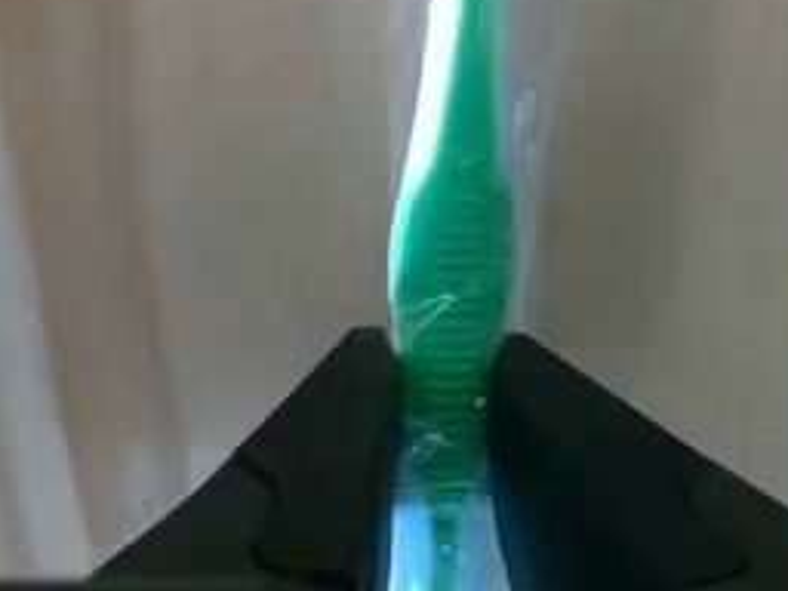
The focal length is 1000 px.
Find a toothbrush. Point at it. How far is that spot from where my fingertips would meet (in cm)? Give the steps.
Where the fingertips would meet: at (437, 394), depth ≈ 11.0 cm
Toothbrush: at (450, 210), depth ≈ 9.6 cm
Forward = object depth - fingertip depth = 9.6 - 11.0 = -1.4 cm
Right of the fingertips ≈ 0.0 cm
Down from the fingertips ≈ -2.0 cm
Straight-line distance = √(forward² + right² + down²) = √((-1.4)² + 0.0² + (-2.0)²) = 2.4 cm
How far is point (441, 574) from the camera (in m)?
0.10
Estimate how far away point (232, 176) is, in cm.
10.0
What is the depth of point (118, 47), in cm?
9.6
